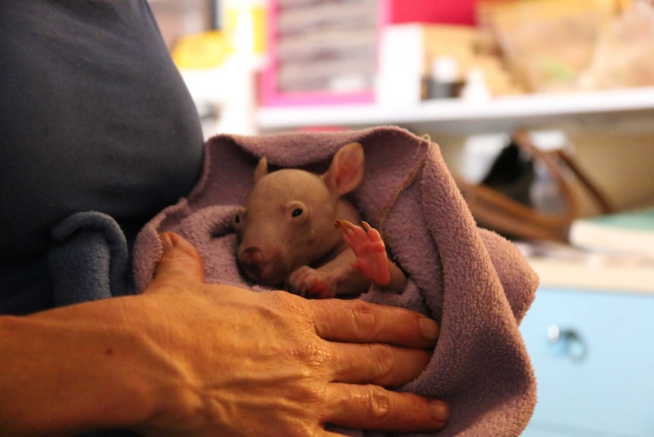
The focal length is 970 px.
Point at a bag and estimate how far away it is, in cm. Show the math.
Position in the image: (515, 188)
Edge pixels: (462, 193), (600, 191)
Size in pixels = sqrt((600 - 462)^2 + (193 - 191)^2) = 138 px
Physical size: about 17.0 cm
Depth = focal length * physical size / size in pixels = 970 * 17.0 / 138 = 119.5 cm
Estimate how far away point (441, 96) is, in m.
1.271
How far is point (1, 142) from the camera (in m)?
0.583
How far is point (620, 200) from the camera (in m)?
1.360
